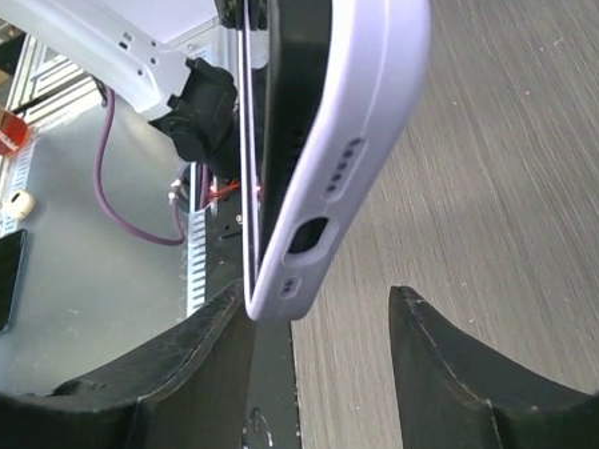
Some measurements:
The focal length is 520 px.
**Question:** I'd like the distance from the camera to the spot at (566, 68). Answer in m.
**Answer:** The spot at (566, 68) sits about 0.499 m away.

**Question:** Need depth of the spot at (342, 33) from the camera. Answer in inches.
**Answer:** Roughly 2.3 in from the viewpoint.

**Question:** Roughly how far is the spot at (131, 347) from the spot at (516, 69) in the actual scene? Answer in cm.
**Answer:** It's about 52.2 cm.

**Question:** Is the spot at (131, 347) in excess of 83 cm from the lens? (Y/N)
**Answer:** N

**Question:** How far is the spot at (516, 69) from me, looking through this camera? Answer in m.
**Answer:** Its depth is about 0.526 m.

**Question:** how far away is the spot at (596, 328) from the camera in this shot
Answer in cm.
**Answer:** That's 38.8 cm.

